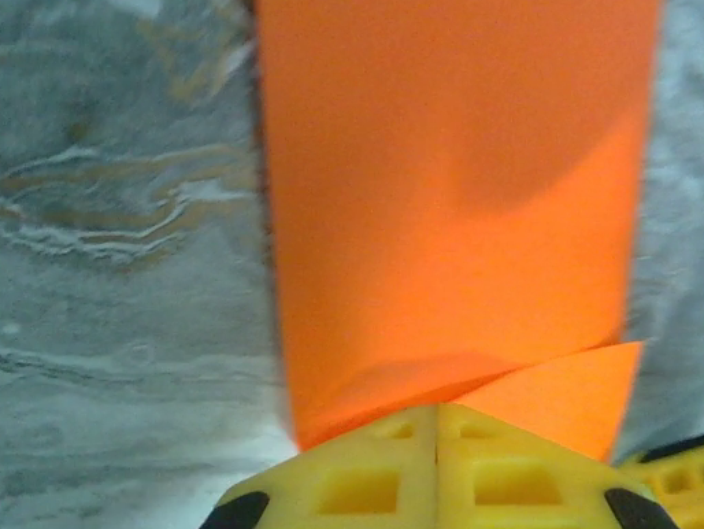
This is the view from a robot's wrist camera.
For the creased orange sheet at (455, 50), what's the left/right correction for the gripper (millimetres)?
4 mm right
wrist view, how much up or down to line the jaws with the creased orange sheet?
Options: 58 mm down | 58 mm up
58 mm up
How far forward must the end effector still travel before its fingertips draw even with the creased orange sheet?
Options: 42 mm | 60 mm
42 mm
